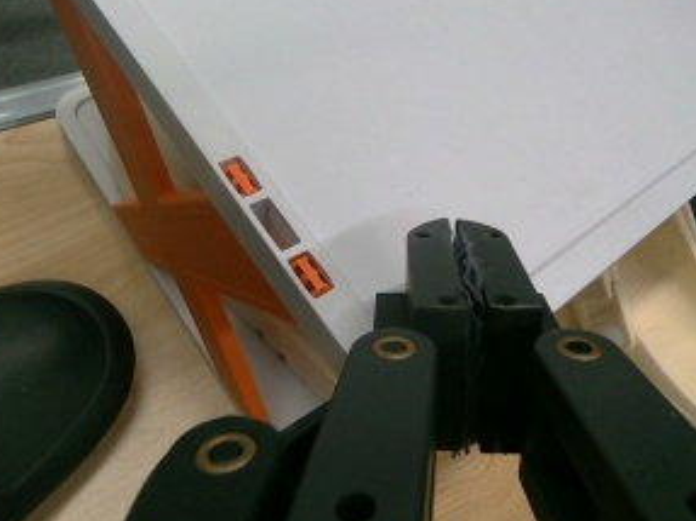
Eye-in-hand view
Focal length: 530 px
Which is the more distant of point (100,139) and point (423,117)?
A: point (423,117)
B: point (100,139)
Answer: B
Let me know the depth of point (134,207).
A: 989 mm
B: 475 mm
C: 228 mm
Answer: C
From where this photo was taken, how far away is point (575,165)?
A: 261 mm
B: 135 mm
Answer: B
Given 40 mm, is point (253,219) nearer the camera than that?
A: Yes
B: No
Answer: B
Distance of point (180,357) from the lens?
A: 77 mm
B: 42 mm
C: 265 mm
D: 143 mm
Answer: C
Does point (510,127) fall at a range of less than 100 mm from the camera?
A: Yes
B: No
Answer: B
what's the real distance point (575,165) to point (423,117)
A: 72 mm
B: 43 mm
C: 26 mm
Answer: B
